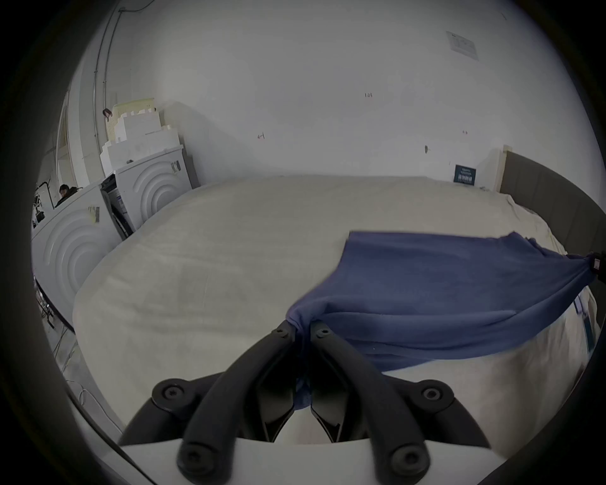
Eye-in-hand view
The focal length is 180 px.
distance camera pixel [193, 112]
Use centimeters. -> I'd say 90.2 centimeters.
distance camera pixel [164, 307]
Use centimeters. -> I'd say 26.9 centimeters.
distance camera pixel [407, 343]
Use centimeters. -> I'd say 18.3 centimeters.
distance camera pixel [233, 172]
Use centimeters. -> I'd say 113.3 centimeters.
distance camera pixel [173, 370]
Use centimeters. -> I'd say 17.2 centimeters.
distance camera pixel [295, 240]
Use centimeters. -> I'd say 41.1 centimeters.
